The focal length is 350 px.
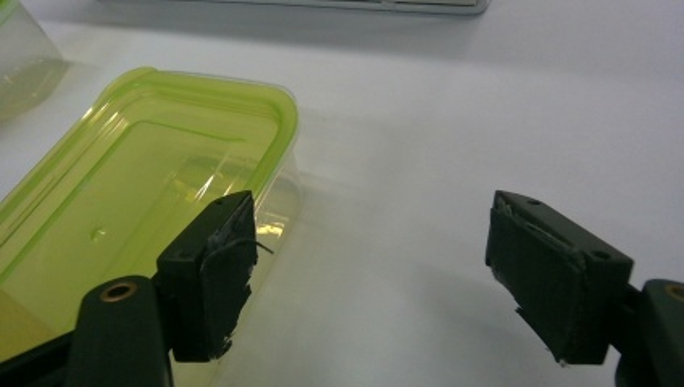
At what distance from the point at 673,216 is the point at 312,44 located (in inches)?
8.10

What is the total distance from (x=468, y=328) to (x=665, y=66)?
0.499ft

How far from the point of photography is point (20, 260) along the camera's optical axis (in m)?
0.195

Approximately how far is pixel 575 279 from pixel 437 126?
4.64 inches

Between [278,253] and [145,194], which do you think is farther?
[145,194]

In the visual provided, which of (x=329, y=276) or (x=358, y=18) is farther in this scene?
(x=358, y=18)

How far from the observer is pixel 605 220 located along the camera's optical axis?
0.133 m

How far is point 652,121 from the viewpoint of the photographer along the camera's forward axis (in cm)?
14.8

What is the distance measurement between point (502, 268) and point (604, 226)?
69 millimetres

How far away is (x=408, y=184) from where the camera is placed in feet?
0.529

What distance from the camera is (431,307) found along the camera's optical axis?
13.3 cm

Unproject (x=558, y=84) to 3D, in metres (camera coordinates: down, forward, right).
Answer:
(-0.053, 0.169, 0.106)

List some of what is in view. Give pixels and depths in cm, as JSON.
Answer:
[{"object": "lime-green lid", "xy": [137, 200], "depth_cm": 19.5}]

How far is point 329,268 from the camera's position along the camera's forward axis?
0.492ft

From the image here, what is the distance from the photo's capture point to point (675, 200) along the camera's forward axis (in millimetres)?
130

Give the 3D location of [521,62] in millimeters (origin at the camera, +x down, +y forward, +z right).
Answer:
(-68, 182, 94)

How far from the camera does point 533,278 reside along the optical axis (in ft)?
0.262

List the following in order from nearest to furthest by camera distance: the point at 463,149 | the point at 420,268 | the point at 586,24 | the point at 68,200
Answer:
the point at 420,268, the point at 463,149, the point at 586,24, the point at 68,200
